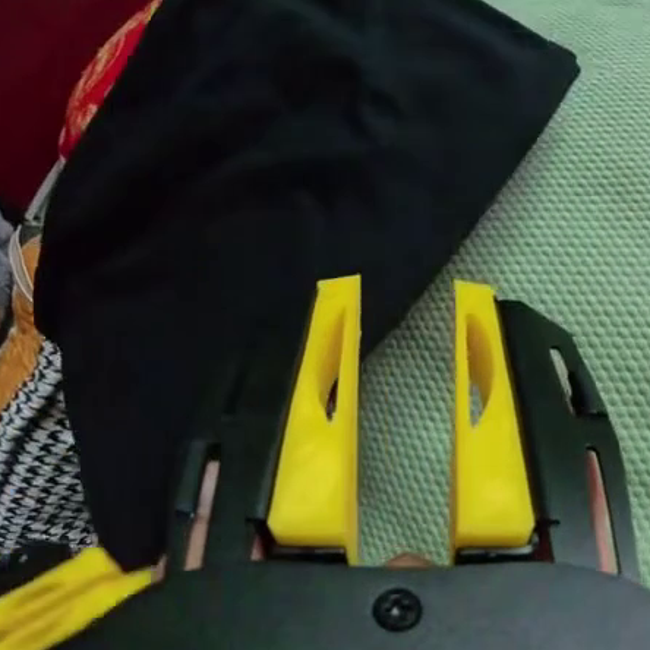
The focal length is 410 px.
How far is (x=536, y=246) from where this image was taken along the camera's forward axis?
9.13 inches

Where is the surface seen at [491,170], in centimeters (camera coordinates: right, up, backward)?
(10.3, 9.8, -23.0)

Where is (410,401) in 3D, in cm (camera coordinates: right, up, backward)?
(5.4, -5.0, -25.9)

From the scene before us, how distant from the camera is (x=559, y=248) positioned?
0.732ft

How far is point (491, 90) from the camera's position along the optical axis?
0.229 m

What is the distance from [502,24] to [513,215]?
0.153 meters

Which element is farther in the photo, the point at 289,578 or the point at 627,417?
the point at 627,417

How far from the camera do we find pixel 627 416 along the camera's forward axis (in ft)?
0.586

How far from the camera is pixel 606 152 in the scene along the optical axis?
0.218 meters

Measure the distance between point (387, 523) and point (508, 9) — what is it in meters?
0.481

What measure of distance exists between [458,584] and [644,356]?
0.207 meters

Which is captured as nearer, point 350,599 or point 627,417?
point 350,599

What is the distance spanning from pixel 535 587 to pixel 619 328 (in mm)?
205

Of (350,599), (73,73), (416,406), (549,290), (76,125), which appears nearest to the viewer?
(350,599)

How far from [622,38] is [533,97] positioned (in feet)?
0.461

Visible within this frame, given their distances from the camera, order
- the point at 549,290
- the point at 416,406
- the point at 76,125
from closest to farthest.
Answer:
1. the point at 549,290
2. the point at 416,406
3. the point at 76,125

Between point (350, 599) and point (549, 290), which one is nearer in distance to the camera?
point (350, 599)

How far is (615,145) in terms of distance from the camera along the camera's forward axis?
0.705 ft

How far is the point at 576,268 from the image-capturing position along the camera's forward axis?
214mm

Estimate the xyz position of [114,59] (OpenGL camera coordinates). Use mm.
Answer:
(-340, 385, -508)

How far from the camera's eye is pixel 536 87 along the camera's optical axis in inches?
8.86

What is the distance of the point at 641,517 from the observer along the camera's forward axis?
0.159m

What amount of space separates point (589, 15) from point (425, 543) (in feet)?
1.524
